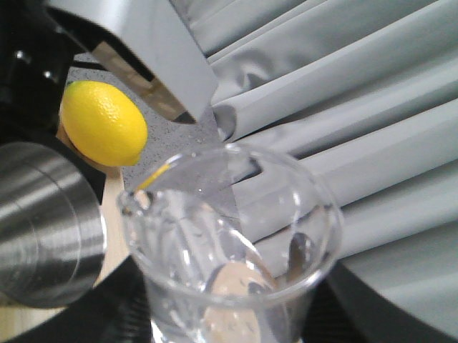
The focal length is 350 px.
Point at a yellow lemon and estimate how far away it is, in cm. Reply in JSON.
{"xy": [104, 124], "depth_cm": 30.3}
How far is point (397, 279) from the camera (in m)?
0.522
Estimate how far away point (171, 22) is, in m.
0.110
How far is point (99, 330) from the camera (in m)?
0.065
